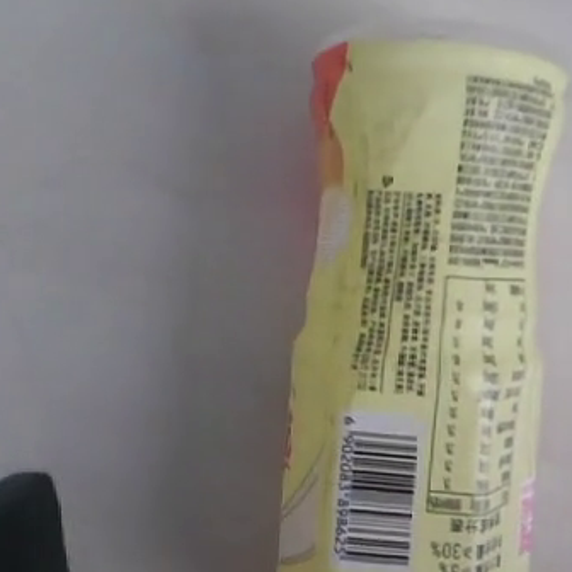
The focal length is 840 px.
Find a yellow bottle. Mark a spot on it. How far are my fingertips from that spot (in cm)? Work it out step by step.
Where the fingertips would meet: pixel (398, 529), depth ≈ 12.0 cm
Yellow bottle: pixel (407, 513), depth ≈ 18.8 cm
Ahead = object depth - fingertip depth = 18.8 - 12.0 = 6.8 cm
Right of the fingertips ≈ 0.3 cm
Down from the fingertips ≈ 1.5 cm
Straight-line distance = sqrt(ahead^2 + right^2 + down^2) = sqrt(6.8^2 + 0.3^2 + 1.5^2) = 7.0 cm
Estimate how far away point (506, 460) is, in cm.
19.7
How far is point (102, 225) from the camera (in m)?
0.25
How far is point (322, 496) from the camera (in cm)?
18.9
